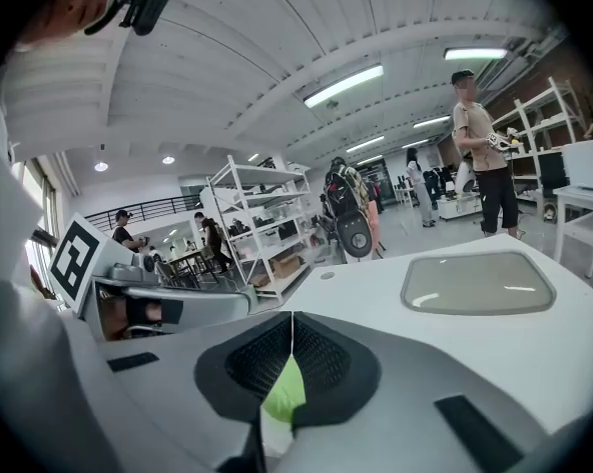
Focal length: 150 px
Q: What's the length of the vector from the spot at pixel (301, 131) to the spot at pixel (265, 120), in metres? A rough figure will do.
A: ~1.1 m.
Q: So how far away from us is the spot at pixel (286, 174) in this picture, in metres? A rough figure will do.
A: ~2.8 m.
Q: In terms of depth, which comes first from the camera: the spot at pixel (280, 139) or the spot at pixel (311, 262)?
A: The spot at pixel (311, 262).
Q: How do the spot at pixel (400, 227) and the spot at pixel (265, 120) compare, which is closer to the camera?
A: The spot at pixel (265, 120).
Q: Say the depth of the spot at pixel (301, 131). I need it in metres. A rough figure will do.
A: ~3.2 m.
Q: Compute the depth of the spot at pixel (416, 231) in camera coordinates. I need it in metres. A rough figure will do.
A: ~2.6 m.
